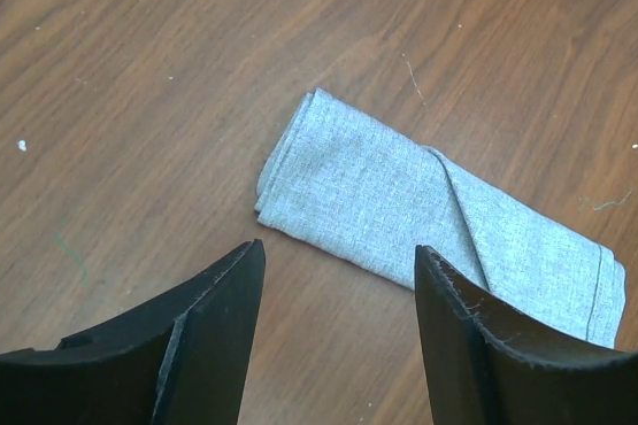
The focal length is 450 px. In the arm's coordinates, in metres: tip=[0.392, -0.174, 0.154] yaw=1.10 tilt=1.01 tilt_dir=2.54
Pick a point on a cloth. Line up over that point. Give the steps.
Cloth: pixel (348, 187)
Spot straight below the gripper: (300, 252)
Offset right in the picture: about 0.026 m
Offset up in the picture: about 0.039 m
Picture right, in the arm's axes = (cos(yaw), sin(yaw)) = (cos(1.10), sin(1.10)) = (0.454, 0.891)
Picture up, in the arm's axes = (-sin(yaw), cos(yaw)) = (-0.891, 0.454)
Move = offset right * picture right + offset up * picture up = 0.026 * (0.454, 0.891) + 0.039 * (-0.891, 0.454) = (-0.023, 0.041) m
New position = tip + move = (0.392, -0.174) + (-0.023, 0.041) = (0.369, -0.133) m
Length of the move = sqrt((-0.023)^2 + 0.041^2) = 0.047 m
Already lined up (within 0.02 m)? 0.047 >= 0.02, so no
